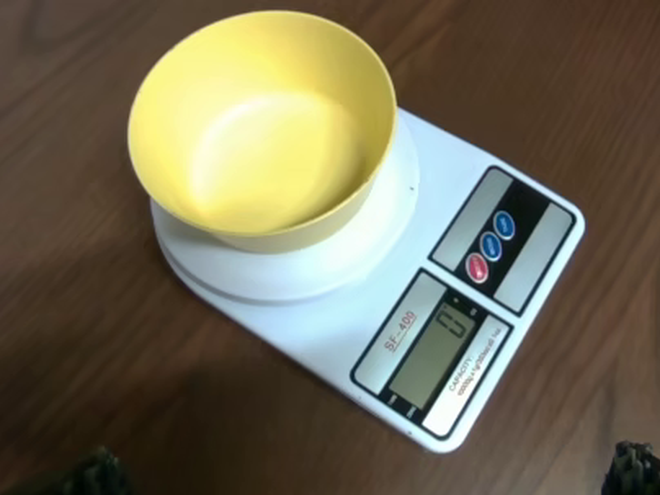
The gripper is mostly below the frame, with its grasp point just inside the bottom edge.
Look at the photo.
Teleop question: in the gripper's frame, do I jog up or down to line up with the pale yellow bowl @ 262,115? up
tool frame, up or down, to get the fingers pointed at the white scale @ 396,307 down
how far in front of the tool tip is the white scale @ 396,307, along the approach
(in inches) 6.4 inches
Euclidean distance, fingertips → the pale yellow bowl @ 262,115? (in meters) 0.232 meters
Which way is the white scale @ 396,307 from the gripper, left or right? right
